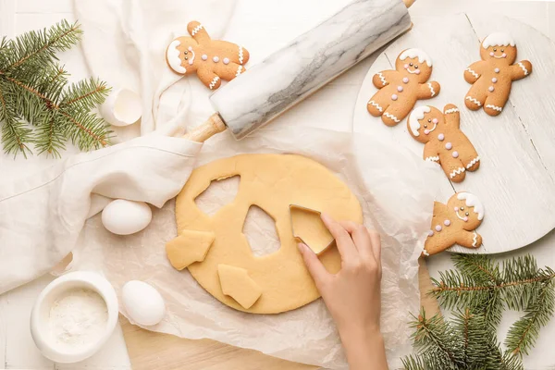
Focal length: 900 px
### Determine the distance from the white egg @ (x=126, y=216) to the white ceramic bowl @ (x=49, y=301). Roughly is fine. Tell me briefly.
Estimated: 124 millimeters.

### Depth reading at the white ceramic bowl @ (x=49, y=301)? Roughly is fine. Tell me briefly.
Close to 974 millimeters.

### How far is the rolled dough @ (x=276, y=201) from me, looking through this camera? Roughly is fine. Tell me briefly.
Depth: 1047 millimeters.

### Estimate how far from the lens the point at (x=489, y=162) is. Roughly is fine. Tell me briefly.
Estimated at 1055 millimeters.

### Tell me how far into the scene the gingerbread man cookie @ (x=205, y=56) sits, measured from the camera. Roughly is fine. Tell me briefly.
Looks like 1070 millimeters.

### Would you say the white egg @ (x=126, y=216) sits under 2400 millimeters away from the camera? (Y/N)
Y

